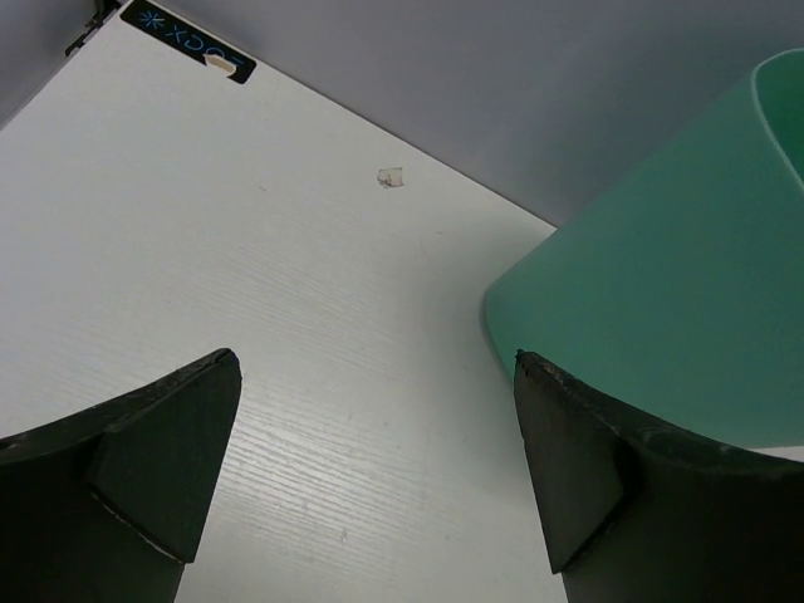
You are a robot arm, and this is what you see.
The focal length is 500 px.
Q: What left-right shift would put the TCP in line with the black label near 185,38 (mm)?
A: Roughly 177 millimeters left.
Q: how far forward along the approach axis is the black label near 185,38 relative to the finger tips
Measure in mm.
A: Still 365 millimeters.
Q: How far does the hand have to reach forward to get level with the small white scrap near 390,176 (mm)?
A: Something like 304 millimeters.
